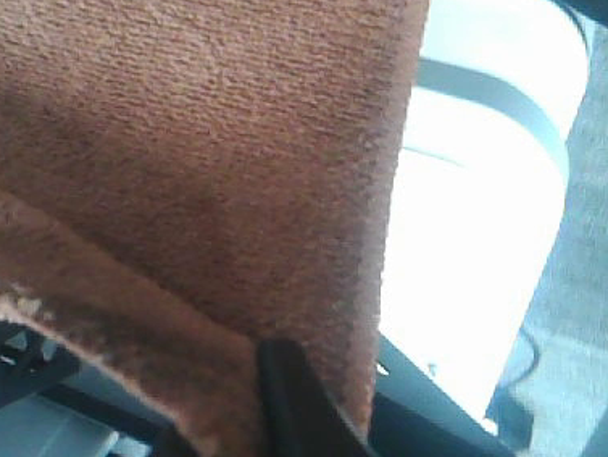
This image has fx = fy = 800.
Measured from the camera, the point at (597, 380) sits behind the point at (436, 244) by 67 centimeters.
The camera's distance to the point at (337, 441) comes out to 9 centimeters.
The straight-line distance between the point at (597, 380) and the point at (539, 312) is 13 centimeters.
In this photo, of the point at (433, 207) and the point at (539, 312), the one closer to the camera is the point at (433, 207).
